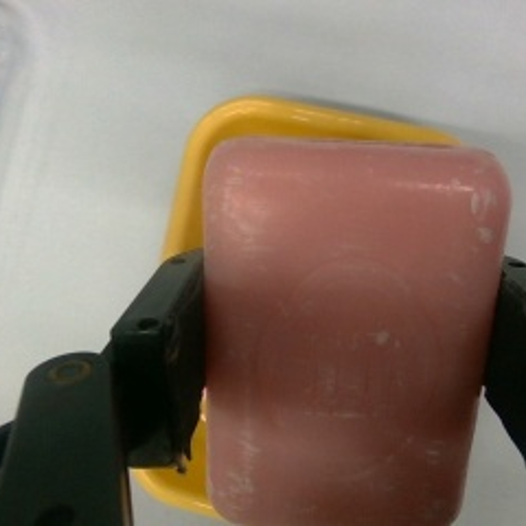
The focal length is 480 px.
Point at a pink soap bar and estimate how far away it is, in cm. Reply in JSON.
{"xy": [356, 226], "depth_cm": 6.9}
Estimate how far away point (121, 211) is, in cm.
18.5
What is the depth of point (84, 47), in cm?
18.5
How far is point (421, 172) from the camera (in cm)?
6.9
